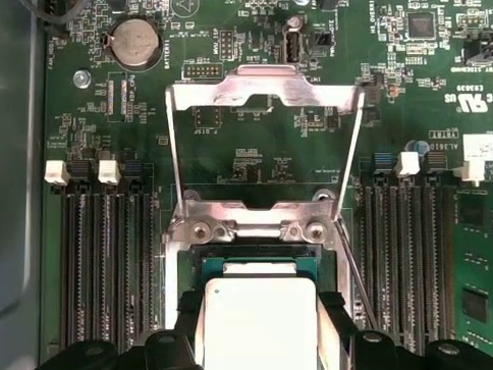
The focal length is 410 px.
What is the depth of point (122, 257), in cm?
16.6
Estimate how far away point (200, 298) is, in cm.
14.9
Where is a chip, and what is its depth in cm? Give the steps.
Pixel: (420, 22)
Opposite edges: (407, 25), (434, 25)
Span in the image = 434 - 407 = 27 px
Physical span ~ 1.1 cm
Depth = focal length * physical span / span in the image = 410 * 1.1 / 27 = 16.7 cm
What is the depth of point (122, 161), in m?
0.170
